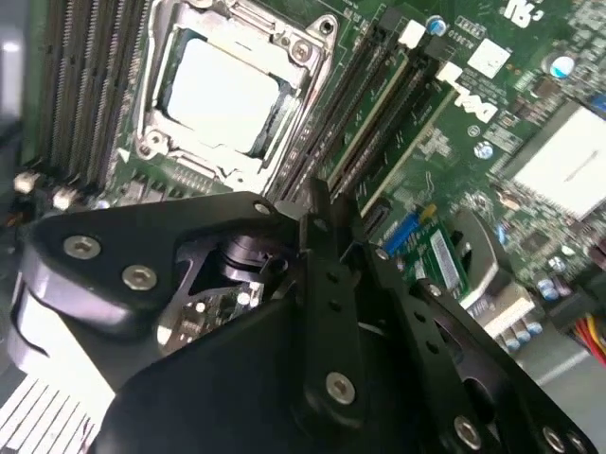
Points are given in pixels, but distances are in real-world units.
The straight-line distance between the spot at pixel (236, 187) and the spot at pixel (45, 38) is 10.8 centimeters.
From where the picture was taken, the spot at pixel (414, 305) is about 10.0 centimeters away.
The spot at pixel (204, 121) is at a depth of 17.7 centimeters.
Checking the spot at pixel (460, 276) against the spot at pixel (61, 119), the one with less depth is the spot at pixel (460, 276).
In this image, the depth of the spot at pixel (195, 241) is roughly 9.1 centimeters.
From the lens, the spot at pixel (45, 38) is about 16.7 centimeters away.
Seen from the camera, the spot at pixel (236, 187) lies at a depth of 19.9 centimeters.
